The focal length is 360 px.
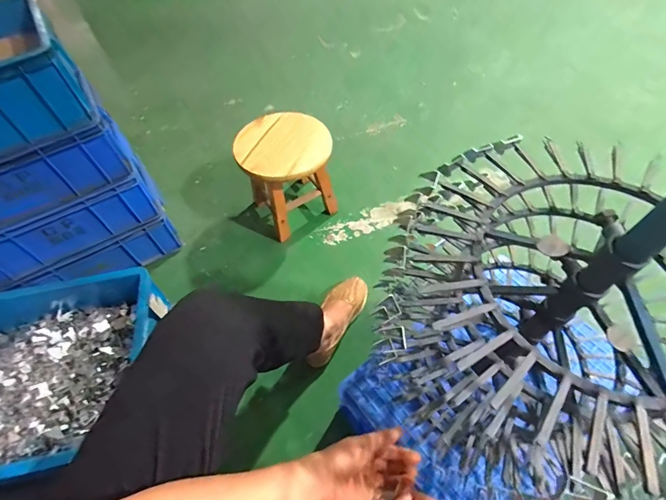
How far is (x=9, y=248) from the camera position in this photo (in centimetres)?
77.3

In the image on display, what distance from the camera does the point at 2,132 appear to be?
63.6 centimetres

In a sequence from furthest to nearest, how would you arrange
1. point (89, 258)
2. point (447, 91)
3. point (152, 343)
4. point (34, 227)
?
1. point (447, 91)
2. point (89, 258)
3. point (34, 227)
4. point (152, 343)

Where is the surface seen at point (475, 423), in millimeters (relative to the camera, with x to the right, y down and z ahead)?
(227, 277, 578)

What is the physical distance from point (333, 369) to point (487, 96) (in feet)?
3.589

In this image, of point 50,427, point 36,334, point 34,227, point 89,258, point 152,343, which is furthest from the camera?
point 89,258

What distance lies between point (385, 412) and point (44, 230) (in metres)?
0.803

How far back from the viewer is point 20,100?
60.4 centimetres

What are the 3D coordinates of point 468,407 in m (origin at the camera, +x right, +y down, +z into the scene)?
(0.219, 0.256, 0.588)

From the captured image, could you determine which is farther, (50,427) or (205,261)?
(205,261)

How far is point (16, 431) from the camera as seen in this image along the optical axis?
0.577 m

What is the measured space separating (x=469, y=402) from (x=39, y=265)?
953 mm

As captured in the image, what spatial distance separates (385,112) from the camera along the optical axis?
129.0cm

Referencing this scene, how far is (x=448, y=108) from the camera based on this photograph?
128.7cm

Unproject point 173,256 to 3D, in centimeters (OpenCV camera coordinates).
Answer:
(-45.0, 1.9, 102.0)

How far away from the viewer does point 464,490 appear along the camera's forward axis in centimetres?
55.2

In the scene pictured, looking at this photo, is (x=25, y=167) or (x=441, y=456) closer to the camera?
(x=441, y=456)

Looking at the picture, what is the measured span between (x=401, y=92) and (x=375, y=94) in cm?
10.7

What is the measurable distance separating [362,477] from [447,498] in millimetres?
171

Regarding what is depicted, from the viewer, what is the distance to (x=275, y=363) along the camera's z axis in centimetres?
58.0

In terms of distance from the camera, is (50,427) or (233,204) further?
(233,204)

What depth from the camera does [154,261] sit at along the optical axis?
3.345ft

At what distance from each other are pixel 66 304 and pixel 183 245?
37.1cm
